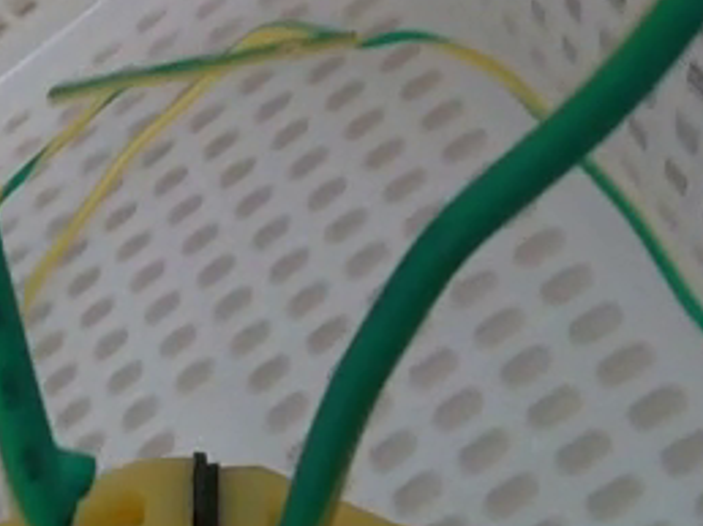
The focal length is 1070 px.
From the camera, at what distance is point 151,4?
11.06 inches

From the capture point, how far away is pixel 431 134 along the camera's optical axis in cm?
24.1

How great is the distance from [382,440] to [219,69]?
0.101 m

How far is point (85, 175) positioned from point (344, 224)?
0.244ft

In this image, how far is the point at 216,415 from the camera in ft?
0.790

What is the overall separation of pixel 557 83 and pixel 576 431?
0.221 feet

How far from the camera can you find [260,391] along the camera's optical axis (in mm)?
239

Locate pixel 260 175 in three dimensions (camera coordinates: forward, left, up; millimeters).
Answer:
(254, 22, 21)

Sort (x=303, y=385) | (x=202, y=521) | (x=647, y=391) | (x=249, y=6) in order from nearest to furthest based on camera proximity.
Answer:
(x=202, y=521) → (x=647, y=391) → (x=303, y=385) → (x=249, y=6)

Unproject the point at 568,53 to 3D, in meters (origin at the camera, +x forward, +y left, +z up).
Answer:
(0.207, -0.041, 0.040)

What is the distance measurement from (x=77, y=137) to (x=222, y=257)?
5.8 centimetres

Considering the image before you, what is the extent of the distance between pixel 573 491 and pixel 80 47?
0.552 feet

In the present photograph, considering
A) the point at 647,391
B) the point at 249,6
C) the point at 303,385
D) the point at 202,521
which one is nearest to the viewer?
the point at 202,521

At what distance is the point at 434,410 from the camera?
22.5cm

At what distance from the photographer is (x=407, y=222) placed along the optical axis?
23.8 cm

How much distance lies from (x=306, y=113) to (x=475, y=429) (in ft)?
0.273

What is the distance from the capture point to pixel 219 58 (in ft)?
0.872

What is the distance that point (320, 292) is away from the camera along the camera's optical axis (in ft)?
0.789

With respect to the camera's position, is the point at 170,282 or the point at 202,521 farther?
the point at 170,282

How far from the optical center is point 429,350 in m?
0.228

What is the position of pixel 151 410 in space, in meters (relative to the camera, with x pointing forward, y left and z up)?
(0.247, 0.046, -0.033)
